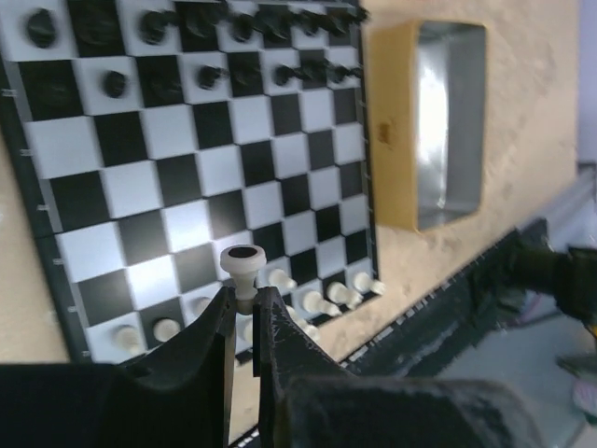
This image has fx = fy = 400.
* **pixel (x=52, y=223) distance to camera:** 22.3 cm
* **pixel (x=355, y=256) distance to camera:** 38.2 cm
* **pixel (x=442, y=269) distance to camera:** 50.4 cm
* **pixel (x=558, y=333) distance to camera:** 73.6 cm
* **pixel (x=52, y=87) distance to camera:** 21.1 cm
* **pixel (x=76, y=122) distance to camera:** 22.2 cm
